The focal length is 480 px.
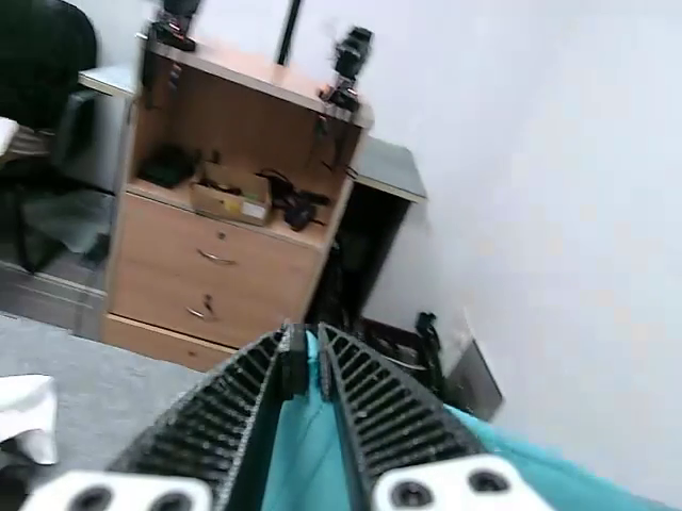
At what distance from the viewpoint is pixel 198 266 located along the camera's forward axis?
4.374 ft

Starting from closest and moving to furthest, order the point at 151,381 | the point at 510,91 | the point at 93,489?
1. the point at 93,489
2. the point at 151,381
3. the point at 510,91

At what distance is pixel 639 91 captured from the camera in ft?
3.655

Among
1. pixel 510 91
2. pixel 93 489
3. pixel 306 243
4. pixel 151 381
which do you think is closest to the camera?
pixel 93 489

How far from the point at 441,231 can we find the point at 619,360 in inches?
32.74

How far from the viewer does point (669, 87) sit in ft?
3.372

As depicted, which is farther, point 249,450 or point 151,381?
point 151,381

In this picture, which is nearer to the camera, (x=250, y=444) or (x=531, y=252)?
(x=250, y=444)

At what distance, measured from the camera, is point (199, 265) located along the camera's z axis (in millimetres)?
1332

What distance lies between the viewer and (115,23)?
1.716m

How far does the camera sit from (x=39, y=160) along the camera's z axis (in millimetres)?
1686

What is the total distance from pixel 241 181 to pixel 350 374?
4.373 feet

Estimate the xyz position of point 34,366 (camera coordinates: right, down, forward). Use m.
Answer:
(-0.369, 0.145, 0.609)

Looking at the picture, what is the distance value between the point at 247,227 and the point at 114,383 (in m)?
0.709

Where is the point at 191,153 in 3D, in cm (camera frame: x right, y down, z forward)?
(-41.2, -29.0, 144.4)

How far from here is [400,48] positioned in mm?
1591

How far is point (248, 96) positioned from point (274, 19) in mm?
415

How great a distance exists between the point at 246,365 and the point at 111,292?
139.7 cm

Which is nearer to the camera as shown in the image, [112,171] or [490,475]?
[490,475]

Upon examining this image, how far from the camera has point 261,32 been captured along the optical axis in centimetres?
163.9

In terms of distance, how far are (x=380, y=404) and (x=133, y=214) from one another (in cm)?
128.9

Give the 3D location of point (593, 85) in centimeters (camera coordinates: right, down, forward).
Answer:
(69.7, -43.9, 128.8)

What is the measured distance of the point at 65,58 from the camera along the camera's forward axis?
5.256 feet
